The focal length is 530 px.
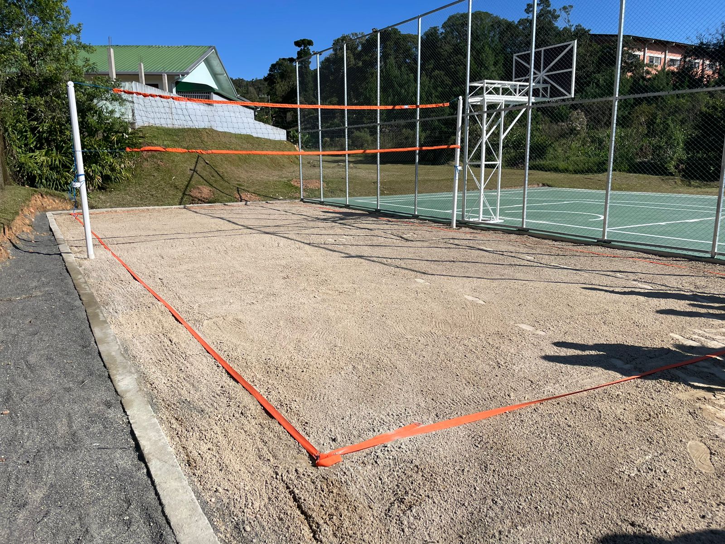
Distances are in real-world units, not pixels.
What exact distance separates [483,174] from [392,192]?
986 centimetres

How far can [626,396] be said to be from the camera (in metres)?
3.38

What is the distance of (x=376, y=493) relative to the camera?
246 centimetres

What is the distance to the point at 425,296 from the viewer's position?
18.9 ft

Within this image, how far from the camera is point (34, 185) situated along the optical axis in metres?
16.3

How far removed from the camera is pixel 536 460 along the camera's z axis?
2.69m

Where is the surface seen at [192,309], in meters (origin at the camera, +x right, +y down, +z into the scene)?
(-1.71, 0.37, 5.35)

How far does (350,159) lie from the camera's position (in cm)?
1797

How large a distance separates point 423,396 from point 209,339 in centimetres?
201

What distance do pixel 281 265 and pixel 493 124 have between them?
856 centimetres

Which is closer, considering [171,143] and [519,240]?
[519,240]

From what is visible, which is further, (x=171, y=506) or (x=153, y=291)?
(x=153, y=291)

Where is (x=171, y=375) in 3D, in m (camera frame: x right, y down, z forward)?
(-1.34, 0.73, 3.75)

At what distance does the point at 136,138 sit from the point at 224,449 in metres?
18.1

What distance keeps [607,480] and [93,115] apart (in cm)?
1894

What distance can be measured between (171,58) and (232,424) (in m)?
42.7

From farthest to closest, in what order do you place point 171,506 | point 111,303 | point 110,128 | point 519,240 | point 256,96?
point 256,96
point 110,128
point 519,240
point 111,303
point 171,506

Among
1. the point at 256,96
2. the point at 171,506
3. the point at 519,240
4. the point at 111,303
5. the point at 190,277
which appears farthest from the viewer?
the point at 256,96

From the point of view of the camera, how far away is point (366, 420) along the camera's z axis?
312 cm

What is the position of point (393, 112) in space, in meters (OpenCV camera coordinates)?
(0.80, -4.13, 13.82)

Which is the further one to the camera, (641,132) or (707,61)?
(641,132)

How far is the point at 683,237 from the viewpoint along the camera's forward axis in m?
9.52

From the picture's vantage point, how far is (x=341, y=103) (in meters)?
15.4
